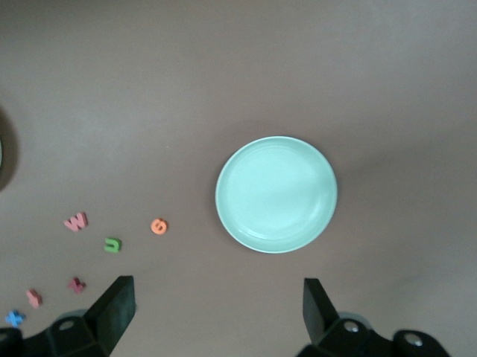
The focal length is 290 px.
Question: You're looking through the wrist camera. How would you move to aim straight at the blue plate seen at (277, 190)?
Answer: 0.077 m to the right and 0.004 m up to line up with the blue plate seen at (277, 190).

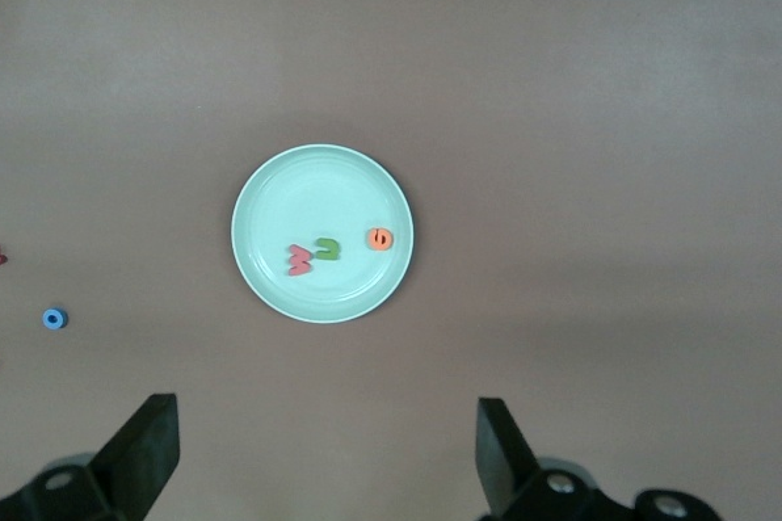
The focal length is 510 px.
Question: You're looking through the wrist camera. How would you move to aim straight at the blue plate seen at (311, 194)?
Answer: 0.045 m to the left and 0.045 m up to line up with the blue plate seen at (311, 194).

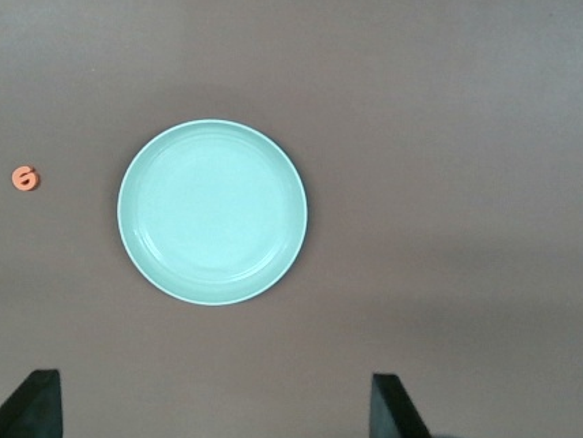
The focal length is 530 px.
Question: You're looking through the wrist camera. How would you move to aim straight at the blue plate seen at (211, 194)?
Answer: 0.032 m to the left and 0.011 m up to line up with the blue plate seen at (211, 194).

